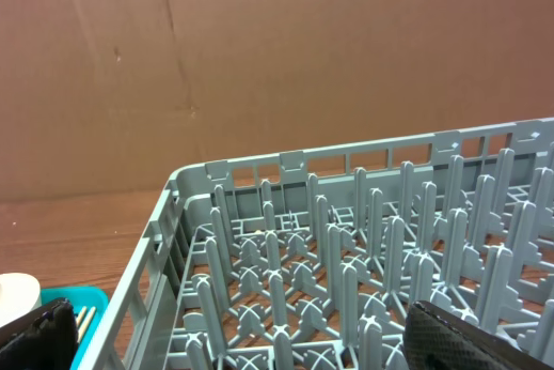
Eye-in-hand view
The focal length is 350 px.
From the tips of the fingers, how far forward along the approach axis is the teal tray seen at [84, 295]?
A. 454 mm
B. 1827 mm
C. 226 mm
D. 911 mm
C

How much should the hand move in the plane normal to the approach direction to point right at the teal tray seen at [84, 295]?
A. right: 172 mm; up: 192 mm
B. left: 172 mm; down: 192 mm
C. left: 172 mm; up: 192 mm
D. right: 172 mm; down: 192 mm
B

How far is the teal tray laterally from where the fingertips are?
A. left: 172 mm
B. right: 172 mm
A

